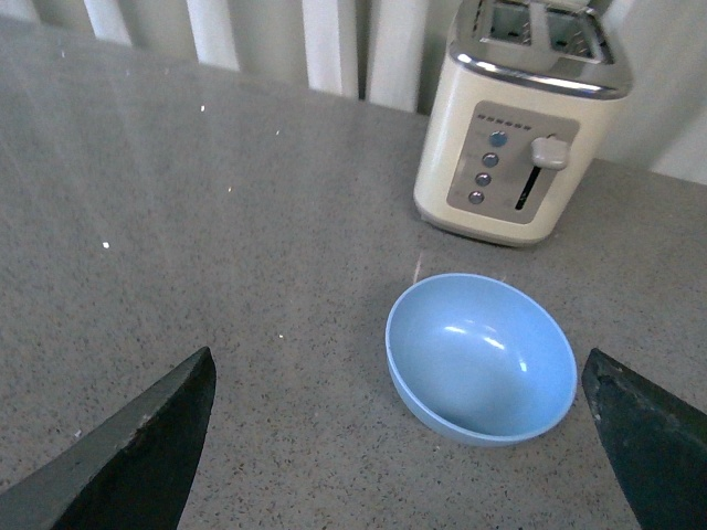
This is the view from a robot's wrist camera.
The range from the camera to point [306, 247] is 44.3cm.
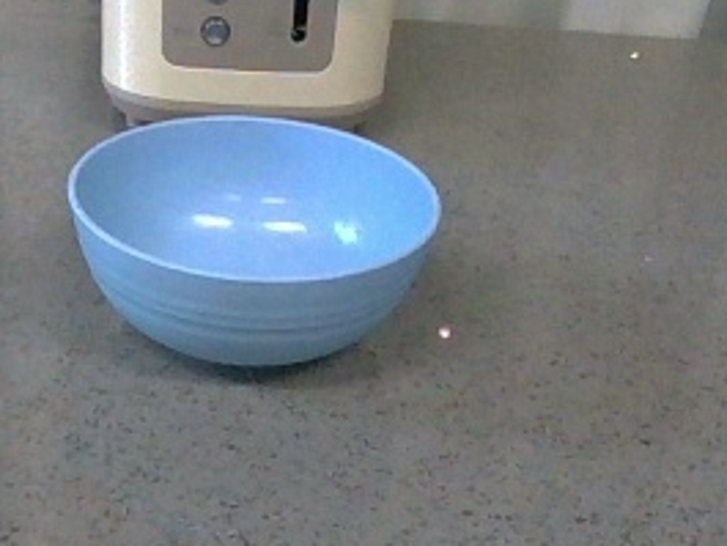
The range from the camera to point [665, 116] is 69.4cm.
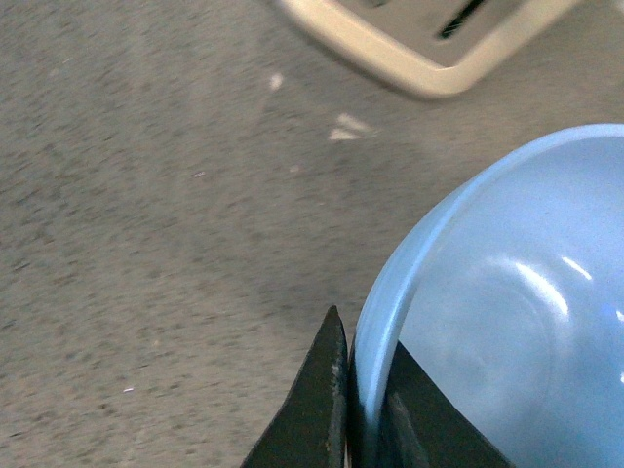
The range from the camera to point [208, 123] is 22.4cm.
